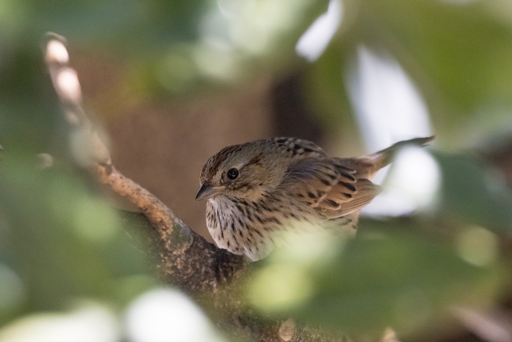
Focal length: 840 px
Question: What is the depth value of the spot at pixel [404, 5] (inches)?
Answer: 10.7 in

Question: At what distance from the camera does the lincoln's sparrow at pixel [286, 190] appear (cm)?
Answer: 46.8 cm

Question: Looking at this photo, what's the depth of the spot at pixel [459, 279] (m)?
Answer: 0.240 m

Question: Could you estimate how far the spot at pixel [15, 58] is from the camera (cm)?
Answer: 24.7 cm

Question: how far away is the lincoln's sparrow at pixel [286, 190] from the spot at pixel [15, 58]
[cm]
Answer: 24.1 cm

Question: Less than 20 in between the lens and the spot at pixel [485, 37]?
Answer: yes

